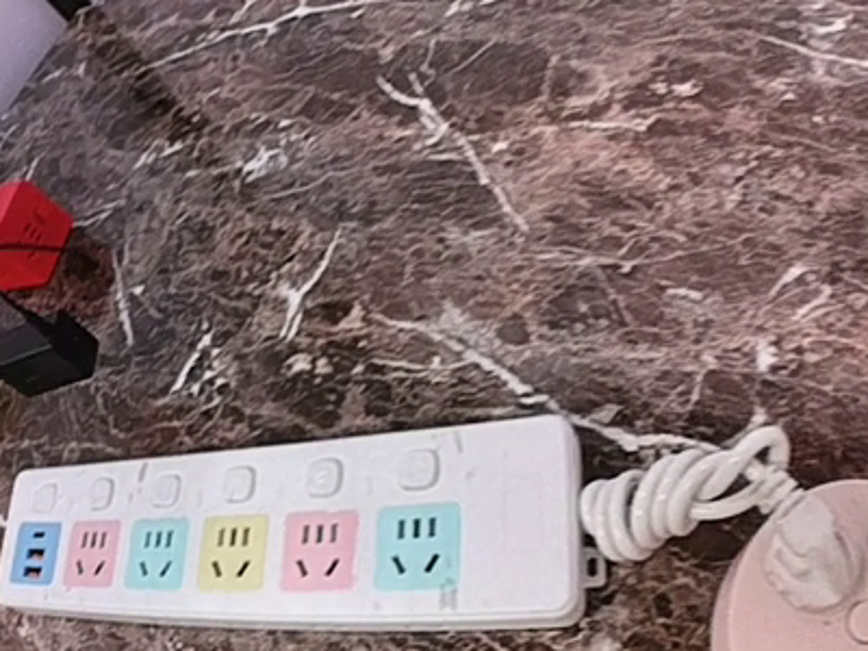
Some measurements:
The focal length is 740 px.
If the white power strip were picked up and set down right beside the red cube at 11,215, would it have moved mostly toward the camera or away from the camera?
away from the camera
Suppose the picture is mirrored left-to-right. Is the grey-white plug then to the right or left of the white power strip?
left
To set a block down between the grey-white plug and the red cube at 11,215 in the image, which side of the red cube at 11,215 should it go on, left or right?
right
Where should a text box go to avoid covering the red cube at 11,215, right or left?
right
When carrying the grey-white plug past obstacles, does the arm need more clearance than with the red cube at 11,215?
no
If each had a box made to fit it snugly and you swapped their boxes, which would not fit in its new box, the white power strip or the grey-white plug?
the white power strip
